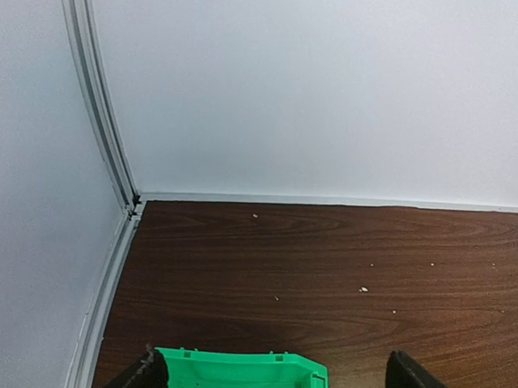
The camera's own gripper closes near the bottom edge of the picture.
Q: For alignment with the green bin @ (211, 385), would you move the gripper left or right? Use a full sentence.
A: For alignment with the green bin, the direction of travel is left.
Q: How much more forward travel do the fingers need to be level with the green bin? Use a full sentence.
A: Depth-wise, along the approach, the green bin lies in front of the fingers by 0.130 meters.
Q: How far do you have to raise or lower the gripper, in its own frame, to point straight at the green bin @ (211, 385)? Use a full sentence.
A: The up/down offset of the green bin @ (211, 385) from the tool axis, in gripper coordinates, is 0.218 meters down.
